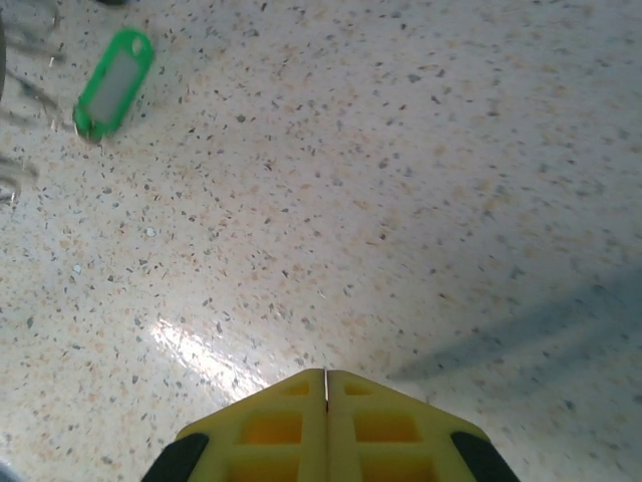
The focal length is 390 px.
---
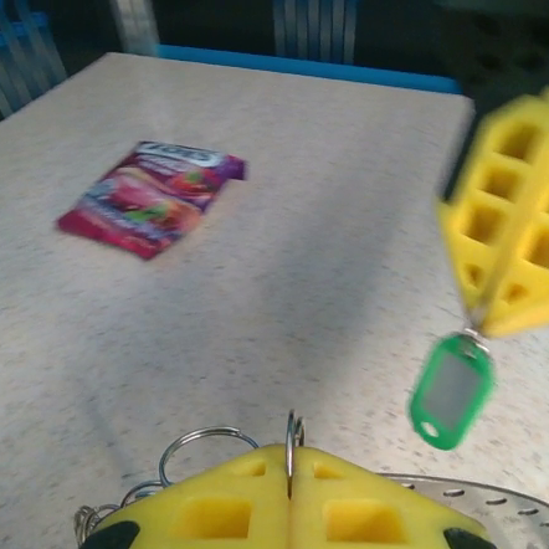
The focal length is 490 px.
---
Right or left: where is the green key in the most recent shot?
right
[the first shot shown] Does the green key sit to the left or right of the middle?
left
